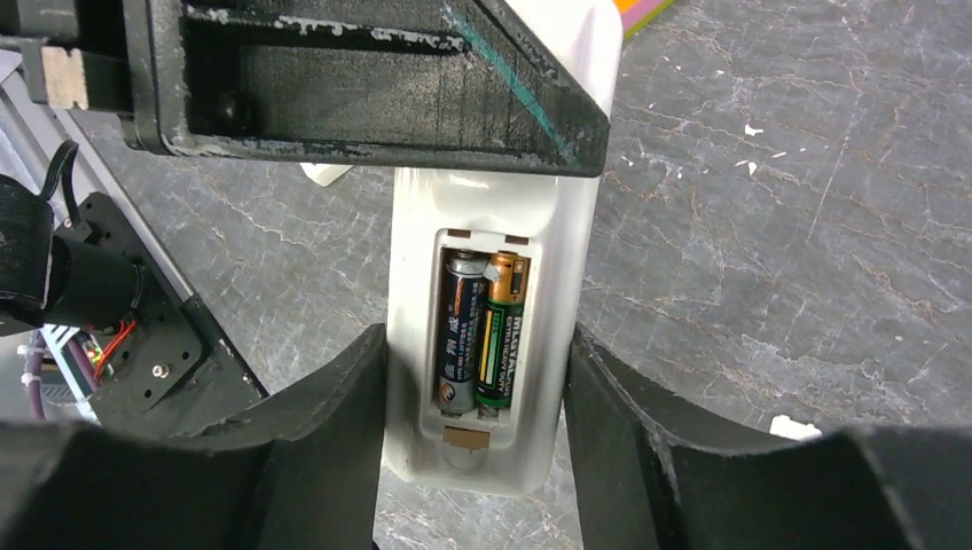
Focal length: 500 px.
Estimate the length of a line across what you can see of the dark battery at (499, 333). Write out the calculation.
Actual size: about 4.3 cm
Edge pixels: (490, 420), (508, 253)
Apparent size = sqrt((508 - 490)^2 + (420 - 253)^2) = 168 px
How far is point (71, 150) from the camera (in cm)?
38.5
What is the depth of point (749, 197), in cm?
29.9
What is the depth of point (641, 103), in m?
0.330
